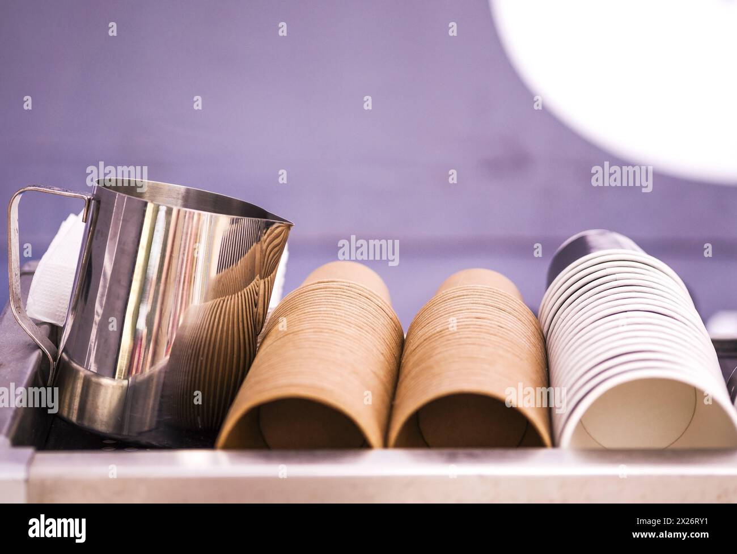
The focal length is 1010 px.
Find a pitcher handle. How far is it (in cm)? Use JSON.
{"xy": [16, 269], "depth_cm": 48.7}
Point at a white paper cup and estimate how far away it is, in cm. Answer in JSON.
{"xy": [600, 304], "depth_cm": 49.3}
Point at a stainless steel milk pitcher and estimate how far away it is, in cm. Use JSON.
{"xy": [159, 309], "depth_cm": 46.5}
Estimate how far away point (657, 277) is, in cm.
50.5
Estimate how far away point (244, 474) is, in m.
0.423
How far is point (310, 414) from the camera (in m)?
0.463
